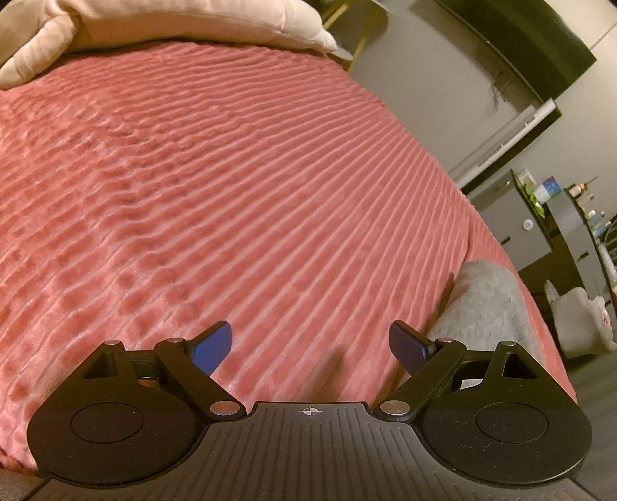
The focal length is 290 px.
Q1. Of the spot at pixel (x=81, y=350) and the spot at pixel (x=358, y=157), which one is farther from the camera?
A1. the spot at pixel (x=358, y=157)

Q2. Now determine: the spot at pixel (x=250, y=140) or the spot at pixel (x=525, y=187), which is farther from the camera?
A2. the spot at pixel (x=525, y=187)

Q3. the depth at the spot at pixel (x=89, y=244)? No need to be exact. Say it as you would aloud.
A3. thirteen centimetres

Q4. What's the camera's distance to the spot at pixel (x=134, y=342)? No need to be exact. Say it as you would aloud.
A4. thirteen centimetres

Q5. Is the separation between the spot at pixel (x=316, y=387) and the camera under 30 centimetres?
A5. yes

